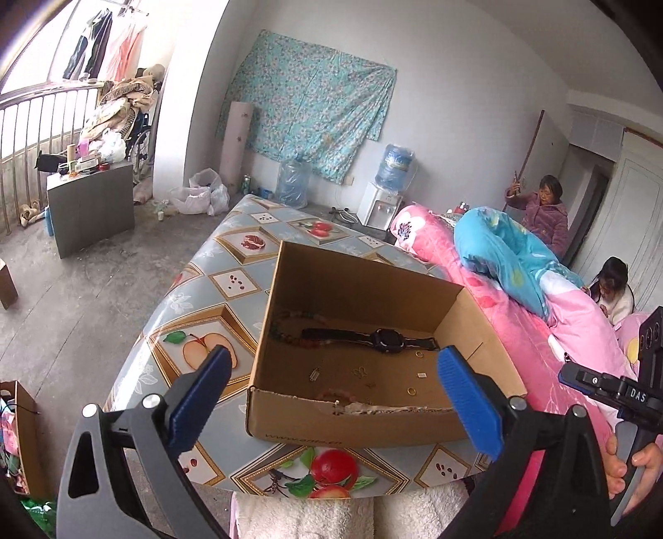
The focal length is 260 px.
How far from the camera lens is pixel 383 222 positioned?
2.217 metres

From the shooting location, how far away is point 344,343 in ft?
1.191

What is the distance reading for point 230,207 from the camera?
5.573 feet

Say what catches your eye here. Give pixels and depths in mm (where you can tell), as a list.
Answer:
- black watch (388,340): 373 mm
- grey cabinet (91,207)
- open cardboard box (361,282): 369 mm
- fruit-patterned cloth (216,315): 330 mm
- bead string (286,328)

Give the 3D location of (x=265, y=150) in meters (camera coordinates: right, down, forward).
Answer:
(-0.569, -1.105, 1.934)

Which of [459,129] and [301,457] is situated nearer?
[301,457]

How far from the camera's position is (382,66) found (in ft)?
5.129

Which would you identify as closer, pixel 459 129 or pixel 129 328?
pixel 129 328

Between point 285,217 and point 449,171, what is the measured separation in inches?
80.97

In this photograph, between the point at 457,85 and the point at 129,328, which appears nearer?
the point at 129,328

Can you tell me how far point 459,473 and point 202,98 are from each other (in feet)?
6.885

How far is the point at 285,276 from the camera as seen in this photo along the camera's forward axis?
0.356 m

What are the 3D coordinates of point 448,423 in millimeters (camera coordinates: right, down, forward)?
(117, 145, 207)

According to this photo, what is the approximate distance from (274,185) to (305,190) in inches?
11.96

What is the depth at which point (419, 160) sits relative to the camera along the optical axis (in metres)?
2.026

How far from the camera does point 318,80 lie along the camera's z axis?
162.2 cm

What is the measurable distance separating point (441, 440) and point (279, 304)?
299 mm

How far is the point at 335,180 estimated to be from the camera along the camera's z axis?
2131 millimetres
